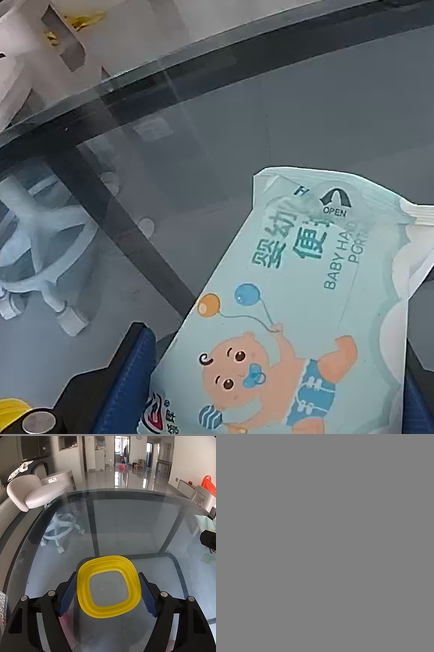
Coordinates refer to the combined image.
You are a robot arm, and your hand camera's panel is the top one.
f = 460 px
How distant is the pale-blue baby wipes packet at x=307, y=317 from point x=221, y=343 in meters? From point x=221, y=343 to the pale-blue baby wipes packet at x=307, y=317 it is 0.021 meters.
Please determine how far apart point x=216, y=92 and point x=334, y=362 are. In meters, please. The real-world distance between point x=216, y=92 and point x=334, y=362 is approximately 0.290 meters.
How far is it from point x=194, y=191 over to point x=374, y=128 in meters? The 3D distance between point x=194, y=191 and point x=374, y=128 comes to 0.117 meters.
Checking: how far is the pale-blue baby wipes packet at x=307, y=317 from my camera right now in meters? The distance from the camera to the pale-blue baby wipes packet at x=307, y=317 comes out to 0.101 meters.
